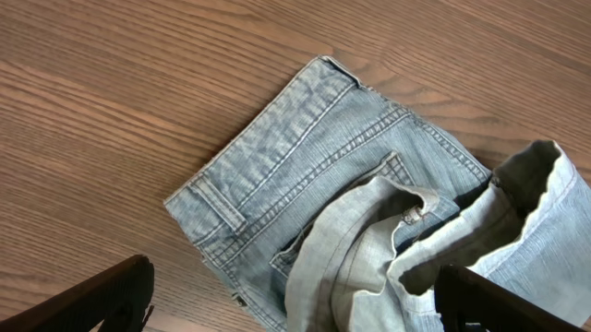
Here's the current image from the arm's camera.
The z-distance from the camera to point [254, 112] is 0.277 metres.
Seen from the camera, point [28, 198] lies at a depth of 0.252 metres.
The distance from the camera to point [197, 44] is 0.273 metres.
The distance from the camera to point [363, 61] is 0.291 metres.
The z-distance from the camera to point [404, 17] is 0.298 metres.
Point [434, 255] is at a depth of 0.237 metres.
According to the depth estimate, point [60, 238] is 0.255 metres from the camera.
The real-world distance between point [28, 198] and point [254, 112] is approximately 0.206 metres.
